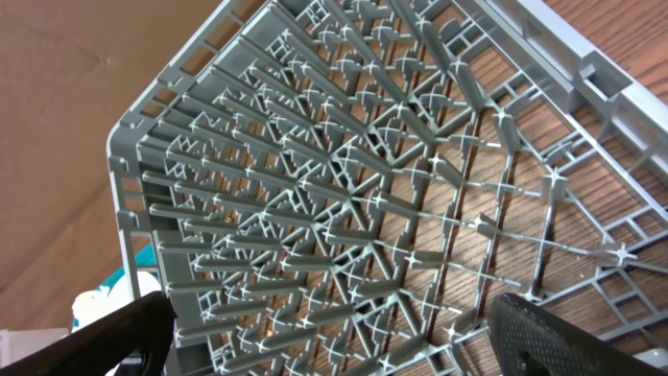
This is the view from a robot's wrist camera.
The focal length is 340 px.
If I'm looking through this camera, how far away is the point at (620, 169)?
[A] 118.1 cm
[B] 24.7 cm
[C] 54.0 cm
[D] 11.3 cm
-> [B]
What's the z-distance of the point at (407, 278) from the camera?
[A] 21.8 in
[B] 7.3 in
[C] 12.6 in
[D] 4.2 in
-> [C]
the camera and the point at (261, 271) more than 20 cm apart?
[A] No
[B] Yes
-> [B]
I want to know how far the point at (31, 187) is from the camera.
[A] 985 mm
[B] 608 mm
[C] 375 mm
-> [B]
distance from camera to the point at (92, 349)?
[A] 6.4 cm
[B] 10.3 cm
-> [A]
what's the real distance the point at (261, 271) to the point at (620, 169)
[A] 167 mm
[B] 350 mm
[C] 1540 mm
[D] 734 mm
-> [B]
